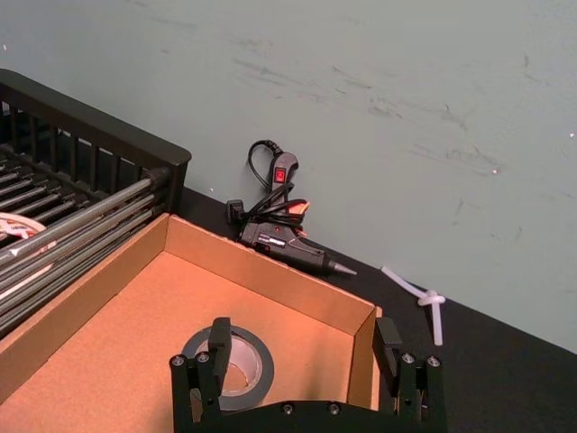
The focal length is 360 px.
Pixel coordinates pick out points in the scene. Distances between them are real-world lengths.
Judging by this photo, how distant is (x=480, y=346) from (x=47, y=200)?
43.4cm

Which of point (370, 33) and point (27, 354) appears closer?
point (27, 354)

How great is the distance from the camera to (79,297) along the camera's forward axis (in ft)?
0.732

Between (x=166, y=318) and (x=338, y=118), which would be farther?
(x=338, y=118)

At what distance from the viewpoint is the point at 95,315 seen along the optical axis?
9.84 inches

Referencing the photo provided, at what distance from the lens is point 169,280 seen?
298 mm

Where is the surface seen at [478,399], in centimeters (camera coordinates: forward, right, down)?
(29.7, 15.8, 15.0)

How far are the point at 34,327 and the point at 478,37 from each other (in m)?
0.371

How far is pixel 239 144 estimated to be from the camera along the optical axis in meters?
0.387

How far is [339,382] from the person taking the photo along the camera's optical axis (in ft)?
0.878

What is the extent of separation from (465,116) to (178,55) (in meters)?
0.287

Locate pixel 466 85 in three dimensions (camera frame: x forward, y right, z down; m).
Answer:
(0.303, 0.151, -0.118)

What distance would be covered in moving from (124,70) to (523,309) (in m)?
0.510

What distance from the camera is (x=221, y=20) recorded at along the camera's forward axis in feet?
1.100

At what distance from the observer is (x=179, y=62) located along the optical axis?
365 mm

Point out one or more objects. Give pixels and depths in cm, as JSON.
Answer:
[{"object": "brown box", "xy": [118, 319], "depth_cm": 25.3}]

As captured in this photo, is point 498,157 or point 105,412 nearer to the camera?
point 105,412

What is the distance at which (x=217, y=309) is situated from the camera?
290mm
